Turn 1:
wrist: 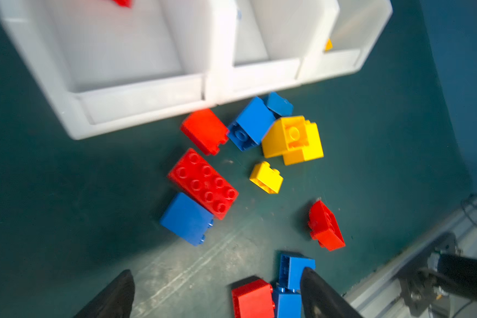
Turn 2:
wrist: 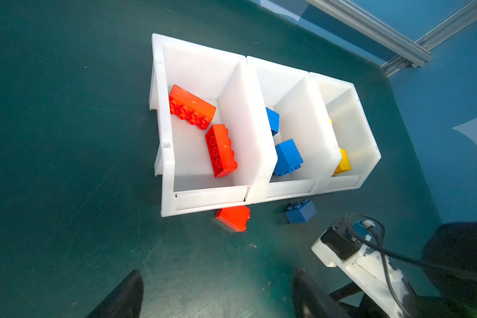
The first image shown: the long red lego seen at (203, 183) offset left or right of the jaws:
0.4 in to the left
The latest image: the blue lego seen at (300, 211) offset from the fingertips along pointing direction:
5.9 in
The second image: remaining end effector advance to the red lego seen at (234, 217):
5.0 in
